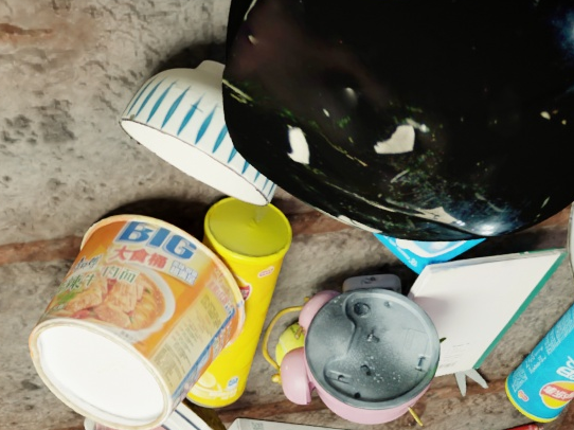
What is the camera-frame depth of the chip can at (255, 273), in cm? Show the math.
Edges: (242, 201), (224, 407)
True span across the line of sight ≈ 18.2 cm
Span in the image = √((242 − 224)² + (407 − 201)²) = 207 px
Focal length ≈ 970 px
Distance from the camera = focal length × true span / span in the image = 970 × 18.2 / 207 = 85.3 cm
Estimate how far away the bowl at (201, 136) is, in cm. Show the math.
Edges: (205, 60), (266, 205)
True span across the line of sight ≈ 10.9 cm
Span in the image = √((266 − 205)² + (205 − 60)²) = 157 px
Distance from the camera = focal length × true span / span in the image = 970 × 10.9 / 157 = 67.3 cm
